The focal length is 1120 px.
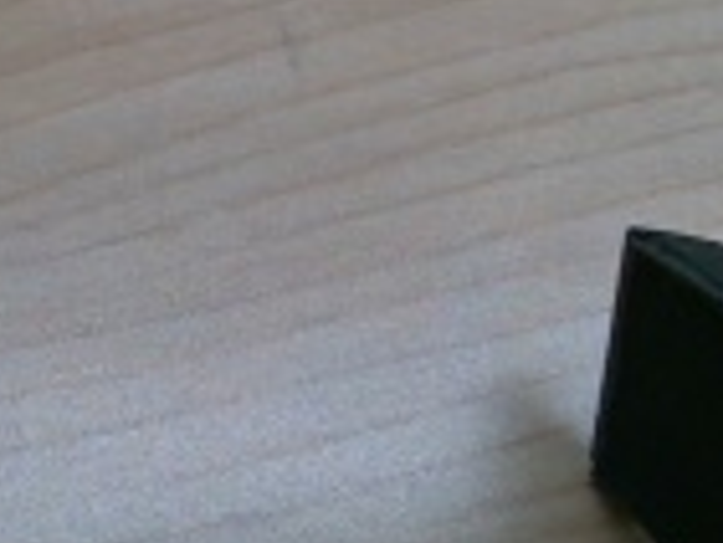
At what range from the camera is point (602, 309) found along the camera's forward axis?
12.0cm

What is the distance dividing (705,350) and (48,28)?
7.7cm

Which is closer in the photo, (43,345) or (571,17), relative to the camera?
(43,345)

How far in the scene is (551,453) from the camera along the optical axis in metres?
0.112

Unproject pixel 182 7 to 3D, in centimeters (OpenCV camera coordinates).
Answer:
(-2.1, -3.1, 12.8)

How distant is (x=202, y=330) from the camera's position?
110 millimetres

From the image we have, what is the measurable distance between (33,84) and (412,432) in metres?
0.055

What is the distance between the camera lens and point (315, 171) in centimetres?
12.1

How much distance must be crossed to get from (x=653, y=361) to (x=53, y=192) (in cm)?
6.0

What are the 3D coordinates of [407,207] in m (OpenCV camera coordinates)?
(0.004, -0.007, 0.121)

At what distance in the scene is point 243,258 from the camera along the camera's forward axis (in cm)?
11.4

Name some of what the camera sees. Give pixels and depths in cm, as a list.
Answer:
- wooden table (43, 7): 12.4 cm

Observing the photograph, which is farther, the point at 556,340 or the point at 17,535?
the point at 556,340

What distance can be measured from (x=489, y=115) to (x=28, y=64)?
0.169 ft

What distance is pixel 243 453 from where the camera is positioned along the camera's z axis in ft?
0.345

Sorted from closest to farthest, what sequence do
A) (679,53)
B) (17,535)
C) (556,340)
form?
(17,535)
(556,340)
(679,53)

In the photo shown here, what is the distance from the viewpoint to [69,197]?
0.373 feet

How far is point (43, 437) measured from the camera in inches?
4.00
